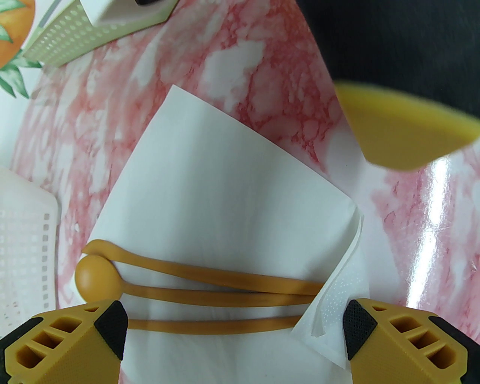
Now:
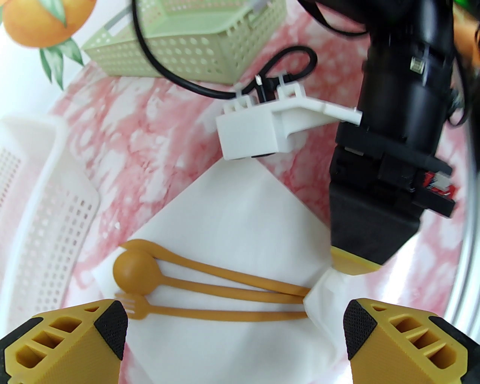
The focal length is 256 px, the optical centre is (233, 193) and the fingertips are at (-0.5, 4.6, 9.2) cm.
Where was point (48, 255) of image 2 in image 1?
[20, 281]
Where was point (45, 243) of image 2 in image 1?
[10, 272]
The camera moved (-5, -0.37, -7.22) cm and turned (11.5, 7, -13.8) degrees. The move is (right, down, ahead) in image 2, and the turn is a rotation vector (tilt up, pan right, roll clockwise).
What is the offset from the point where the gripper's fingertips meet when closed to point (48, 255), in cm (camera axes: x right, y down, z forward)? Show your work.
Match in image 1: (20, 281)
Lens distortion: too large to triangulate
Depth ≈ 18.0 cm
Right of the camera ≈ -17.3 cm
Down from the camera ≈ 5.8 cm
Offset = (right, down, depth) − fingertips = (-17.3, 5.8, 18.0) − (-0.5, 4.6, 9.2) = (-16.8, 1.2, 8.8) cm
Between the fingers? no
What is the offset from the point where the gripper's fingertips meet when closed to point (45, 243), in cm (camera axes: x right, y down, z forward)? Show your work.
Match in image 1: (10, 272)
Lens distortion: too large to triangulate
Depth ≈ 17.2 cm
Right of the camera ≈ -16.7 cm
Down from the camera ≈ 4.5 cm
Offset = (right, down, depth) − fingertips = (-16.7, 4.5, 17.2) − (-0.5, 4.6, 9.2) = (-16.2, -0.1, 8.0) cm
Between the fingers? no
